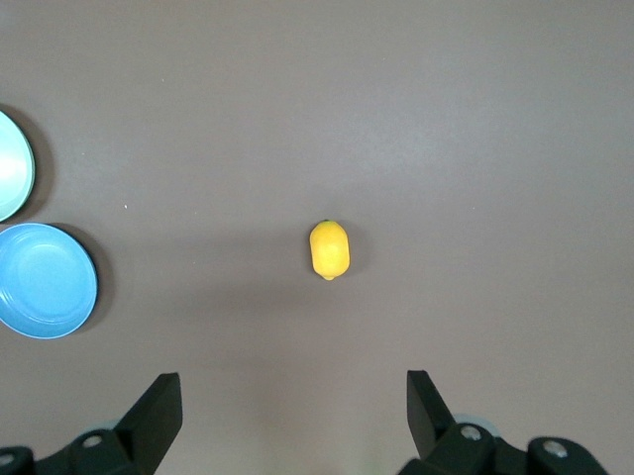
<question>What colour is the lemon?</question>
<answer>Yellow</answer>
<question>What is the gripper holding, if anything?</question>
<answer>The gripper is not holding anything.</answer>
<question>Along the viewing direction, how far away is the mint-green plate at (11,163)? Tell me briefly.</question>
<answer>Looking through the camera, the mint-green plate at (11,163) is about 24.0 inches away.</answer>
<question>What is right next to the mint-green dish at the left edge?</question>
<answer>A blue plate</answer>
